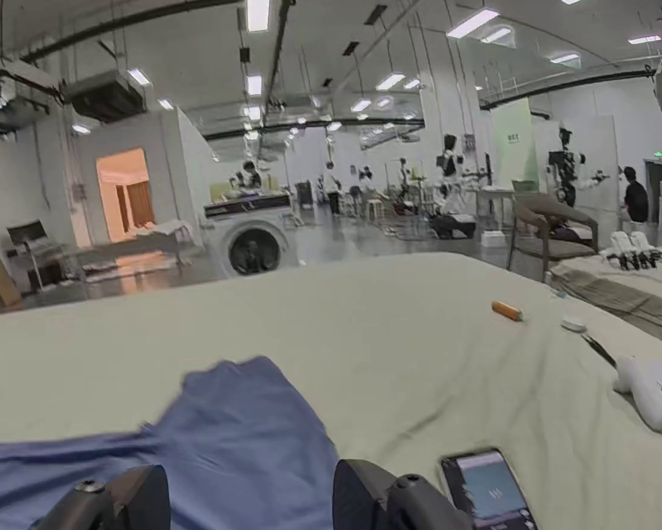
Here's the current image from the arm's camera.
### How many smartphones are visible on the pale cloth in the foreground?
There is one smartphone on the cloth.

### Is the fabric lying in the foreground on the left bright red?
No, it is blue.

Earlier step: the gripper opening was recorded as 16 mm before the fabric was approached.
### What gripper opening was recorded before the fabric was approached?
The recorded gripper opening was 16 mm.

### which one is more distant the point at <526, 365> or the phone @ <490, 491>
point at <526, 365>

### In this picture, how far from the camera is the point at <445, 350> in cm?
52.9

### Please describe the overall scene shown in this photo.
The photo shows a large indoor workspace with a white ceiling, bright strip lights and exposed dark ducting. In the foreground, a pale cloth covers a broad surface holding a piece of blue fabric, a smartphone and a few small objects. A front-loading washing machine, chairs, robotic equipment and several people are visible in the background.

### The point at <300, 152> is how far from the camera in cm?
805.9

